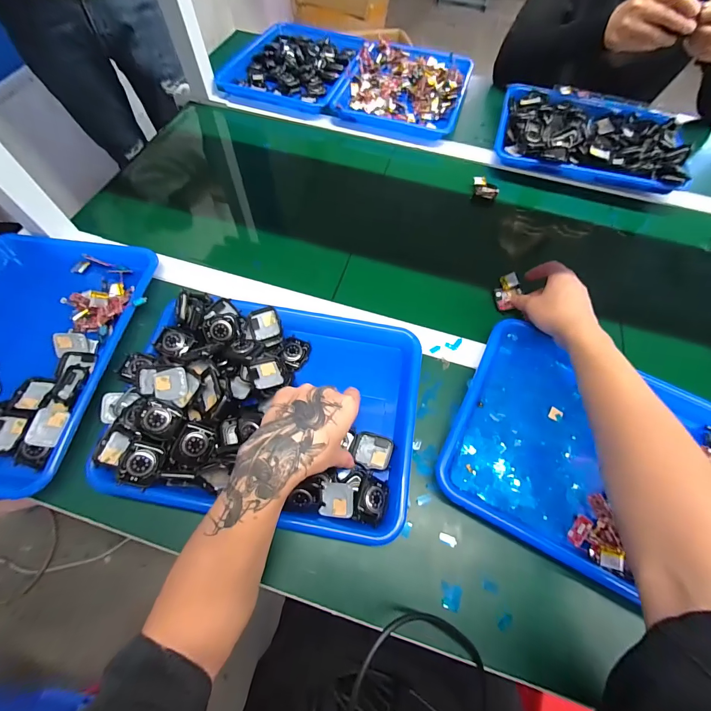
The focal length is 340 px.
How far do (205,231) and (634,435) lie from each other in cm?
110.4

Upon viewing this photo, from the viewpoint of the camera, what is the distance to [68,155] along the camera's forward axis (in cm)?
93.3

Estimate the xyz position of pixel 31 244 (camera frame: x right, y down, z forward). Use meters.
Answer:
(-0.478, -0.163, 0.502)

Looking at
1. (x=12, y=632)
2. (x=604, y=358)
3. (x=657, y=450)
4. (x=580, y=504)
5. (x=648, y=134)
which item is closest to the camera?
(x=657, y=450)

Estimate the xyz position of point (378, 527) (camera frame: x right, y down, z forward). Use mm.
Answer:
(23, 174, 344)

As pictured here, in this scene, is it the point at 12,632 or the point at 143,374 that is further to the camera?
the point at 12,632

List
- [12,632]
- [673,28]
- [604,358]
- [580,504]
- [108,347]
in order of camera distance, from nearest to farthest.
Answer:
[604,358]
[580,504]
[108,347]
[673,28]
[12,632]

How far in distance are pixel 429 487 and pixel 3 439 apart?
46.9cm

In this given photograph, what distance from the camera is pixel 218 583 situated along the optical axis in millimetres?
274

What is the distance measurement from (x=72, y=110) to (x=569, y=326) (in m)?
1.22

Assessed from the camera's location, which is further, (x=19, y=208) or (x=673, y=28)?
(x=673, y=28)

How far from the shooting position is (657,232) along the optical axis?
0.62 meters

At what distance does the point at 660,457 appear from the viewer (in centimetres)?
27.2

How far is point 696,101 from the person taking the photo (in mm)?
730

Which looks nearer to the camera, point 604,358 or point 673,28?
point 604,358

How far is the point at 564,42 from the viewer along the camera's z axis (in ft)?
2.36

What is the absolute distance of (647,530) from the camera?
267mm

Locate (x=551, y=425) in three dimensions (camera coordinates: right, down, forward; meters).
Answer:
(0.236, 0.084, 0.410)

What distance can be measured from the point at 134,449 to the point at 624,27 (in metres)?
0.91

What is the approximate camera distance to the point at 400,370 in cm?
43.7

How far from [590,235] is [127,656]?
118.9cm

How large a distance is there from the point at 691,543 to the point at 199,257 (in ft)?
3.82

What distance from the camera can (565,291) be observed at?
39.5cm
